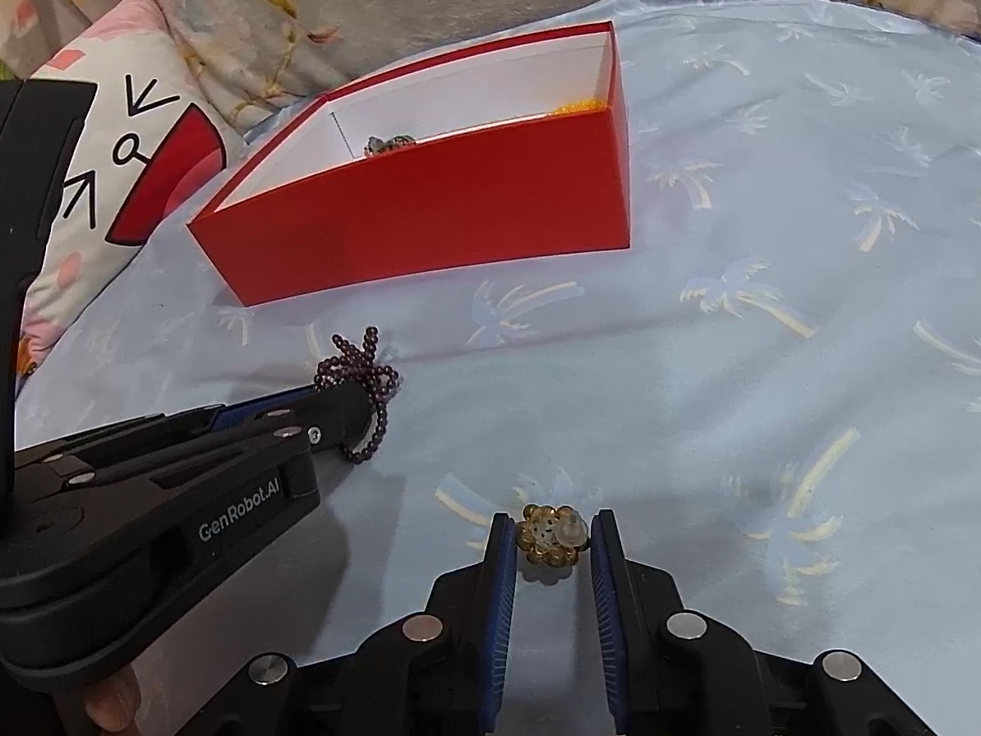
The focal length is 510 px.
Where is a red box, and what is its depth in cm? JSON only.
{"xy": [531, 181], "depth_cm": 18.9}
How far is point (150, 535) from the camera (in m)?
0.061
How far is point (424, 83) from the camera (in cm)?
31.4
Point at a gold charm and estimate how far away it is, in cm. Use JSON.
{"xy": [550, 536], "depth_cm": 12.7}
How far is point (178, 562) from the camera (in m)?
0.070
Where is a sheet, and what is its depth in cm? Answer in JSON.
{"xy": [882, 381], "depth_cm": 14.6}
